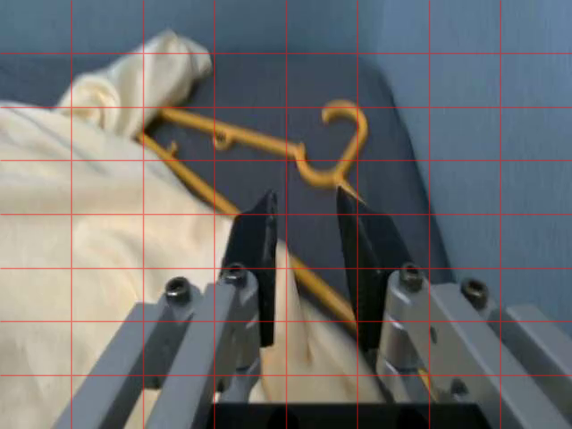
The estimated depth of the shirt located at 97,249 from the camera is 22 cm.
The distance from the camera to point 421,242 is 30 cm.
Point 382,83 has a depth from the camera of 47 cm.
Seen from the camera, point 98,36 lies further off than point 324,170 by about 17 cm.
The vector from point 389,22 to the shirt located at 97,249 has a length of 46 cm.
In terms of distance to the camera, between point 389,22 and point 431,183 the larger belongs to point 389,22.
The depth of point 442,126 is 31 cm.
